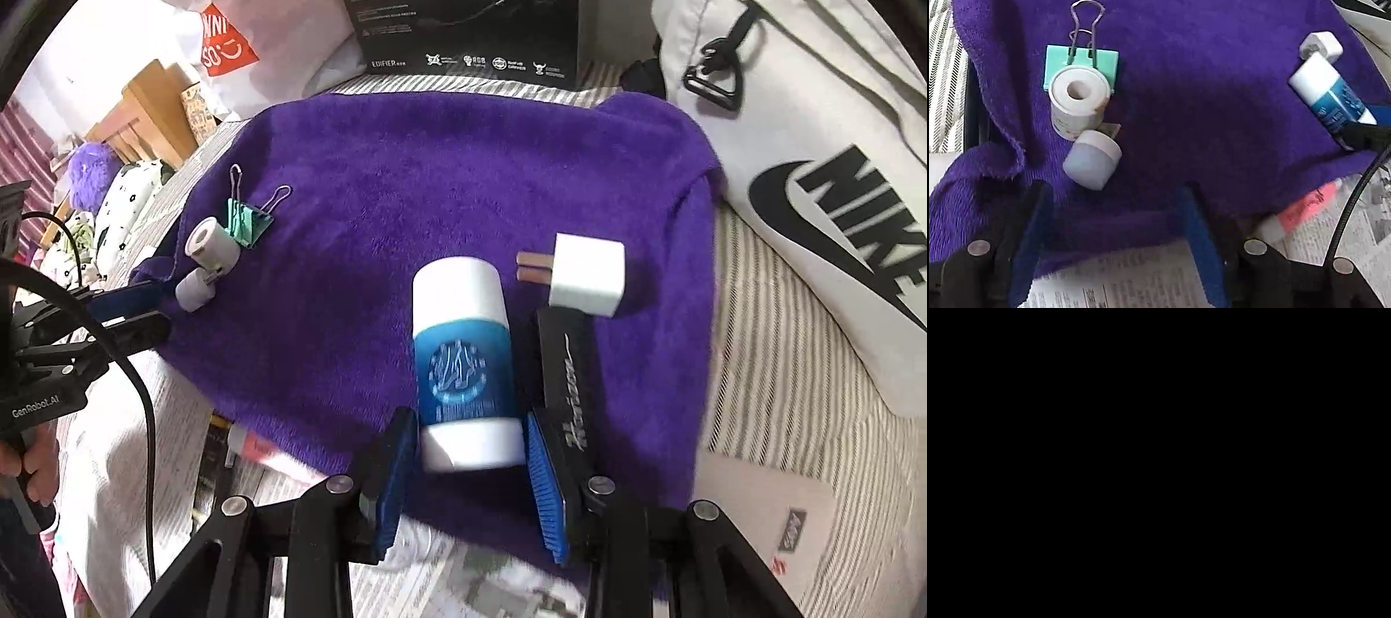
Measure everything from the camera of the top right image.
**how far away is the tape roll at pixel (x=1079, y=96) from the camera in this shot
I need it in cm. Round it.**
15 cm

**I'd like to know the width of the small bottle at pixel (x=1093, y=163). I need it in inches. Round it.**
1 in

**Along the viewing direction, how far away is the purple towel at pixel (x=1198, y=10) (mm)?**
246 mm

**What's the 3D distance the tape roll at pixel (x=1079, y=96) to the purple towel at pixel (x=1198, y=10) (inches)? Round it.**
6 in

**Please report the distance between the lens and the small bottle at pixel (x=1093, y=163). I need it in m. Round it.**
0.14 m

